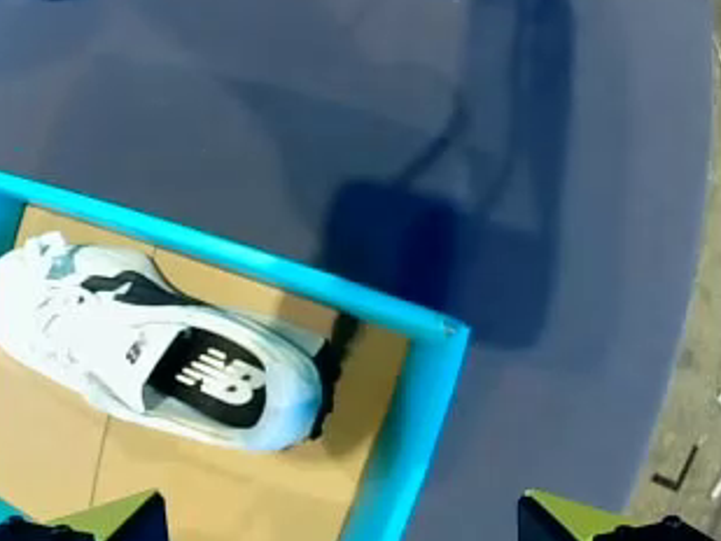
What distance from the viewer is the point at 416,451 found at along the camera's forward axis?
23.1 centimetres

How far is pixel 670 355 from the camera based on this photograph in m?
0.376

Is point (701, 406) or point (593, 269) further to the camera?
point (701, 406)

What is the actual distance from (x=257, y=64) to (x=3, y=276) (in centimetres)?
26.7

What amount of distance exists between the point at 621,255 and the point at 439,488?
0.248 m

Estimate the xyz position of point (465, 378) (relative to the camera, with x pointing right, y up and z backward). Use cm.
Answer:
(8.1, -8.3, -36.9)

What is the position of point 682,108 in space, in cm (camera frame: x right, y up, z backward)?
(32.3, 17.0, -40.2)

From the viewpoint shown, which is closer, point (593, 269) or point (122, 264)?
point (122, 264)

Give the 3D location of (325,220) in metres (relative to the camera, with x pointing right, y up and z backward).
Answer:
(-0.027, 0.039, -0.378)

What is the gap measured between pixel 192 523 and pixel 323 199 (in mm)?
283

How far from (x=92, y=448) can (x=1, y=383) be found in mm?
113

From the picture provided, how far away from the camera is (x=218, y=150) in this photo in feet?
1.253

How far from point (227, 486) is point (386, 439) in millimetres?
137

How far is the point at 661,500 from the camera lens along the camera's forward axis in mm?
1132

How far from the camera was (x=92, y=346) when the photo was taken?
26.1cm

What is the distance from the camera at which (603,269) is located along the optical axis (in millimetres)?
381

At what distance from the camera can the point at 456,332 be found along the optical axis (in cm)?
23.2

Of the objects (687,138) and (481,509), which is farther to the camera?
(687,138)

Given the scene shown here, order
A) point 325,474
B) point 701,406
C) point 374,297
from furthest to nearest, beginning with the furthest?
point 701,406
point 325,474
point 374,297

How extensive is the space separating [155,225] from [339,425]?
0.209 m

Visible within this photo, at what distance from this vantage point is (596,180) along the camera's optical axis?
0.389m

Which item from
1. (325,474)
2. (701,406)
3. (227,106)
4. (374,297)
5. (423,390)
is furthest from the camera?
(701,406)

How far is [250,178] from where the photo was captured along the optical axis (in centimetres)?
38.0
